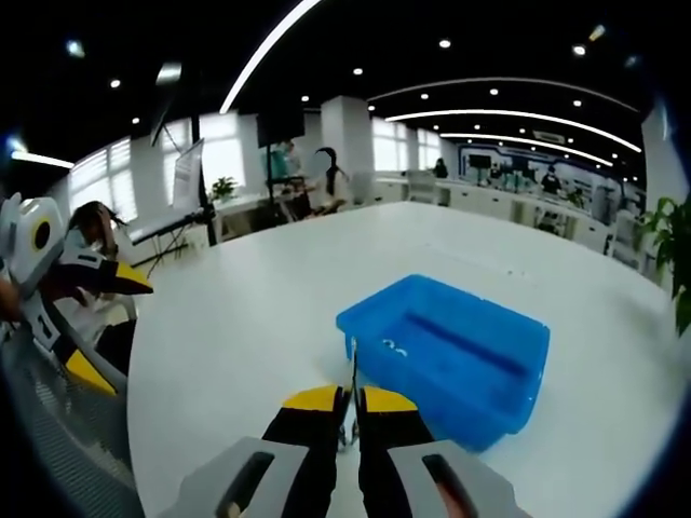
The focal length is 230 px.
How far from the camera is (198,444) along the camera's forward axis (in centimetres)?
11.9

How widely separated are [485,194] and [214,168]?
4.471 meters

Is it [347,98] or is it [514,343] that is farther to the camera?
[347,98]

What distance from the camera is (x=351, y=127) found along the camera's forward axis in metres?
3.691

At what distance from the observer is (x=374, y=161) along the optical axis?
4.332 metres

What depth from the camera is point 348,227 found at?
26.45 inches

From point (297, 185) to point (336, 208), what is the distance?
1.838 ft

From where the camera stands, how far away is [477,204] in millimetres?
2237

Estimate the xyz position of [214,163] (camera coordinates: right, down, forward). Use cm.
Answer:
(-256.2, -217.1, 343.3)

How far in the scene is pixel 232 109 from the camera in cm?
319.1

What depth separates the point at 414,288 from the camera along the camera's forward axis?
0.251 m

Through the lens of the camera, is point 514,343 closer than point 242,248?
Yes

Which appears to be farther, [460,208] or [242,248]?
[460,208]

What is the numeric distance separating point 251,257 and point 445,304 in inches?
16.98

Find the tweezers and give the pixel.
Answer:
(353, 372)

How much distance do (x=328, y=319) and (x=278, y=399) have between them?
0.124 metres

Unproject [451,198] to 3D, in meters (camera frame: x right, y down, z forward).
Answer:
(1.274, -0.973, 2.497)

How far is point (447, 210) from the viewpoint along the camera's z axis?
878 millimetres
